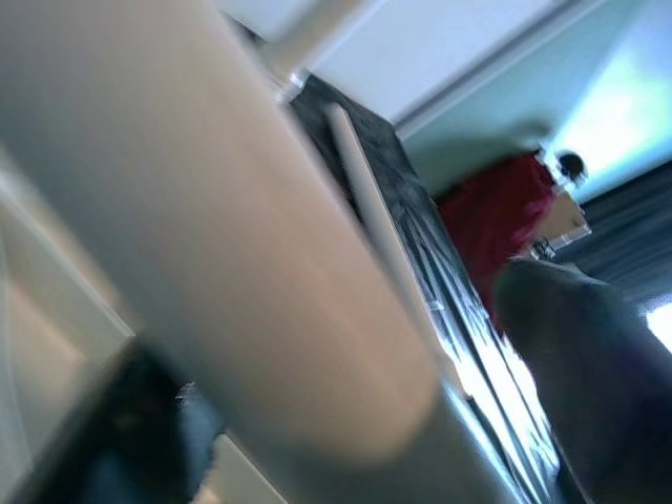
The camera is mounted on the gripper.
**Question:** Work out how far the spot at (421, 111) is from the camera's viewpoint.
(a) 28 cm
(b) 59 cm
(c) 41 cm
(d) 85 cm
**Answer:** d

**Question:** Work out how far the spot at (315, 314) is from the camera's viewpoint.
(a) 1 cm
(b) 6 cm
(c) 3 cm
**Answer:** b

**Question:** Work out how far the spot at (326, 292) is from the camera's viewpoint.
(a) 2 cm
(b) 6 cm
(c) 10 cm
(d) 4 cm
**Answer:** b

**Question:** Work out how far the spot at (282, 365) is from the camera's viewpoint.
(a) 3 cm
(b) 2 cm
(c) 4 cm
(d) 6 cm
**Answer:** d

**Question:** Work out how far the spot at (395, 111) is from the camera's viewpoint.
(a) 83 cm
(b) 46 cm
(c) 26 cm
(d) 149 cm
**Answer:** a

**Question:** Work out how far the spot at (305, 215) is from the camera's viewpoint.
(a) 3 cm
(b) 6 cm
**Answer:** b

